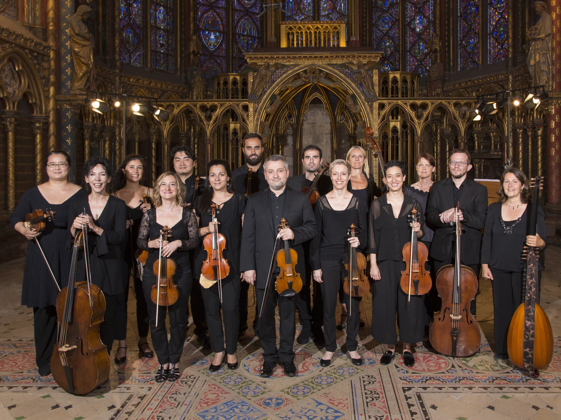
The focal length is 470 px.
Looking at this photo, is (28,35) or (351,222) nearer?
(351,222)

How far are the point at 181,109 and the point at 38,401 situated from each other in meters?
7.69

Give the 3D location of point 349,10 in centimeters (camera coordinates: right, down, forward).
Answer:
(176, -513, 1202)

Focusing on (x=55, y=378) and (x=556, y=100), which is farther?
(x=556, y=100)

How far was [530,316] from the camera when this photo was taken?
10.7 feet

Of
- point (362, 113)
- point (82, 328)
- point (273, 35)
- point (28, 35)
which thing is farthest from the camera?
point (273, 35)

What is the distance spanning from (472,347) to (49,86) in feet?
26.7

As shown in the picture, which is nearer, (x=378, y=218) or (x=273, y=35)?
(x=378, y=218)

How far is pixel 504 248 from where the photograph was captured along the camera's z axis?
3520mm

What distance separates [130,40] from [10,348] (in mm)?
9631

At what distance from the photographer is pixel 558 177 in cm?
895

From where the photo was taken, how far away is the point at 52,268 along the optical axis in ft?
11.0

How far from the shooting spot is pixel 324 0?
46.5ft

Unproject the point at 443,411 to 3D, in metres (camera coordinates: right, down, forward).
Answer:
(1.01, 1.26, 2.92)

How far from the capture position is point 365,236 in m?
3.66

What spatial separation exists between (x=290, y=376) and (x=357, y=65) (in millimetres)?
7717

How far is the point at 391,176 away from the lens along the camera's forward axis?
11.7ft

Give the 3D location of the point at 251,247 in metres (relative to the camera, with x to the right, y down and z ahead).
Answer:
(-0.21, 0.27, 3.41)

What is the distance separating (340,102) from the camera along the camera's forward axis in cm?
1238

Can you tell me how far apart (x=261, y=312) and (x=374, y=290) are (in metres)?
0.91

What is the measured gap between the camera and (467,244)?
3840 millimetres

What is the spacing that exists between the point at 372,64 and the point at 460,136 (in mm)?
2295

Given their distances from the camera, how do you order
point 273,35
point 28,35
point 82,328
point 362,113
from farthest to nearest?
point 273,35 → point 362,113 → point 28,35 → point 82,328
